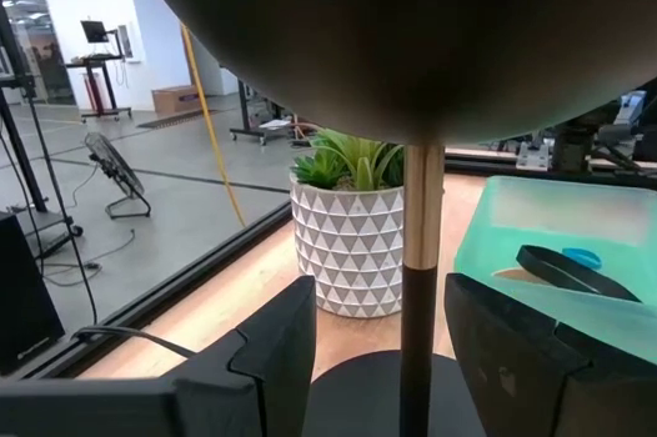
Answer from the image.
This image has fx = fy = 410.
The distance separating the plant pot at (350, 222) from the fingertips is 23.8 cm.
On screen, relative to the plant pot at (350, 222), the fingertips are lower.
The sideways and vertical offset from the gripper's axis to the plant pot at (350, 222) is 0.3 cm to the left and 6.9 cm down.
